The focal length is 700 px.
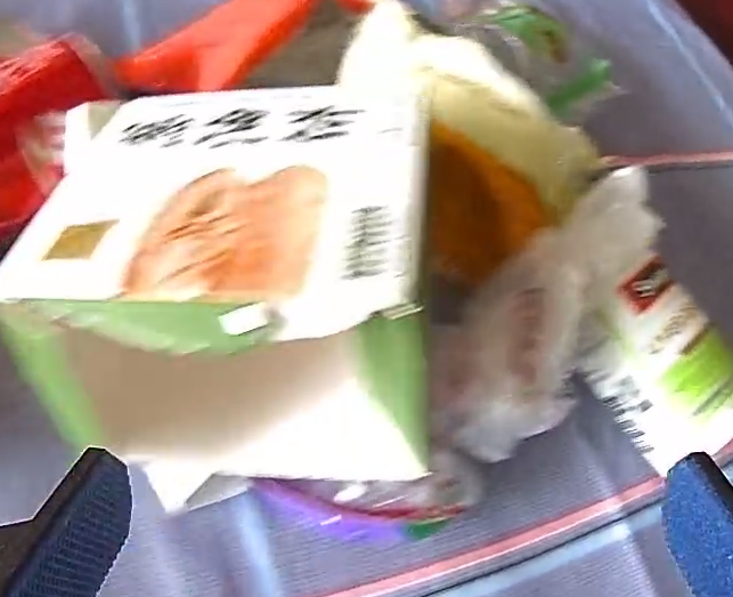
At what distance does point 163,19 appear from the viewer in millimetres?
307

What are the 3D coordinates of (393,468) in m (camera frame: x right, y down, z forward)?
(0.006, 0.040, 0.162)

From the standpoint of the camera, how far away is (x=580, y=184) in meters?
0.236

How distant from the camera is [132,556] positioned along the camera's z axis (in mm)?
197

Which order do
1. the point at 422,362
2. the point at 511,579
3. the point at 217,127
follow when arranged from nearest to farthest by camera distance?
the point at 422,362 → the point at 217,127 → the point at 511,579

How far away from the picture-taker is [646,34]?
40.5cm

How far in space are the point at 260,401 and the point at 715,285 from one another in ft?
0.835

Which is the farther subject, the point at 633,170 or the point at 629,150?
the point at 629,150

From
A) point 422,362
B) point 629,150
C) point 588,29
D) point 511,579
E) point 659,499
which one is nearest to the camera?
point 422,362

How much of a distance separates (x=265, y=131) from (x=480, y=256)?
77 mm

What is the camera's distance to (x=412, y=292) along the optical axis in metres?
0.135

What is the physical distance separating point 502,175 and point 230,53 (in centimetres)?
11.6

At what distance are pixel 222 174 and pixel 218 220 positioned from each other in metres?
0.019

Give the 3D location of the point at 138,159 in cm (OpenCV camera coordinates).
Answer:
(-6.1, -3.7, 17.9)

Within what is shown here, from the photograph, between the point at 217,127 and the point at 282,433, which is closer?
the point at 282,433

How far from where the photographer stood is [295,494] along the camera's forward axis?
20.2cm

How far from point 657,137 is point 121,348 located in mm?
315

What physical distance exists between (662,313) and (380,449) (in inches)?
5.00

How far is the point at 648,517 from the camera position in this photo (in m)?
0.245

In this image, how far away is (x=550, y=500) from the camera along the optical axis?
24.0 cm

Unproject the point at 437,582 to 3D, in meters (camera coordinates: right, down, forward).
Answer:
(0.022, 0.093, 0.216)

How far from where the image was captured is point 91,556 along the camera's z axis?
0.095 metres

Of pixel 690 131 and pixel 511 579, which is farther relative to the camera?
pixel 690 131
